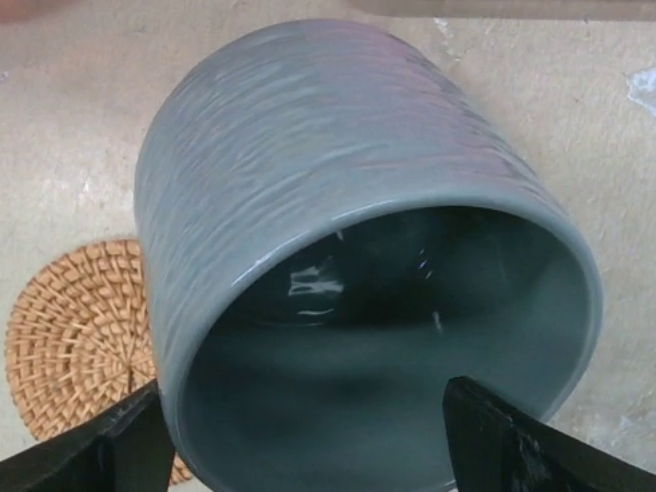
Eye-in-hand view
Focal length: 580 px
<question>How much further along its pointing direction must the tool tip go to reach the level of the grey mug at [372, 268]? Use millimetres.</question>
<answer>~51 mm</answer>
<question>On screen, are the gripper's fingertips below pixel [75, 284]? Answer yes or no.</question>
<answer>yes</answer>
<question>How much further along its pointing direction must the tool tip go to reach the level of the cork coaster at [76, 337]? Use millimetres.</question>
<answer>~56 mm</answer>
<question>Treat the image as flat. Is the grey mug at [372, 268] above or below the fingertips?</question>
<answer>above</answer>
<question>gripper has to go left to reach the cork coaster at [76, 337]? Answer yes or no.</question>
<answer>yes</answer>
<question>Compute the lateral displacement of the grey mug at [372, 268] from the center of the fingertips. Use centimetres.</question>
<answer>right by 1.9 cm</answer>
